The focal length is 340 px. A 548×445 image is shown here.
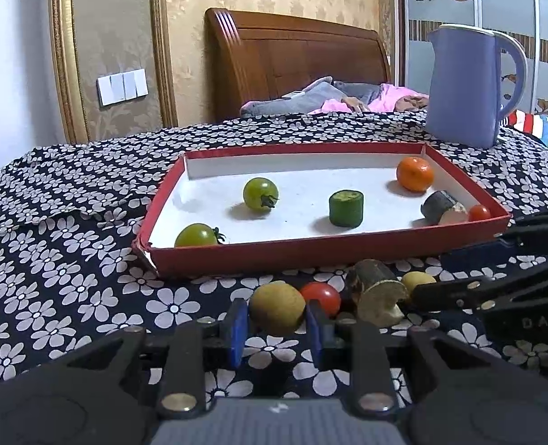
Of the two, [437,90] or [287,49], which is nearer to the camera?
[437,90]

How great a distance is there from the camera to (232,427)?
0.054m

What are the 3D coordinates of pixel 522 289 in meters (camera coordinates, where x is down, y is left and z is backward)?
(0.034, -0.127, -0.134)

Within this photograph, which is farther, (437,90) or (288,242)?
(437,90)

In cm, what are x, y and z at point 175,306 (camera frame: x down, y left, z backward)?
(5.9, 6.9, -22.3)

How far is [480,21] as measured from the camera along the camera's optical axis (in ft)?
8.058

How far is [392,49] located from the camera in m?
2.685

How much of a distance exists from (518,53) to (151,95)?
3.400ft

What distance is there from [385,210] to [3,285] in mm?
384

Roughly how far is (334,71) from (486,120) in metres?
1.423

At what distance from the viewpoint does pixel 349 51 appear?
6.231ft

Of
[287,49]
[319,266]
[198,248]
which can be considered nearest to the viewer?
[198,248]

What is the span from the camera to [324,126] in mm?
625

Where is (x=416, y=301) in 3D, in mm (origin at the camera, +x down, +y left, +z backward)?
(50, -90, -195)

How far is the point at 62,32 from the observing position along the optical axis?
26.59 inches

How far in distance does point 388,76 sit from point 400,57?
763 mm

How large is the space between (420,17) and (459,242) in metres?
3.648

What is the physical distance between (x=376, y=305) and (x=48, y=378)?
175 millimetres

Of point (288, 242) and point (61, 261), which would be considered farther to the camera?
point (61, 261)

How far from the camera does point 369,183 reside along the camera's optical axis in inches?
14.86

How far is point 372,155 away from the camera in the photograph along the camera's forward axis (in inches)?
16.03

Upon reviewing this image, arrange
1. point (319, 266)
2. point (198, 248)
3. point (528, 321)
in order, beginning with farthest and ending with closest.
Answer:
point (319, 266) → point (198, 248) → point (528, 321)

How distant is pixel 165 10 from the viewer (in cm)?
92.5
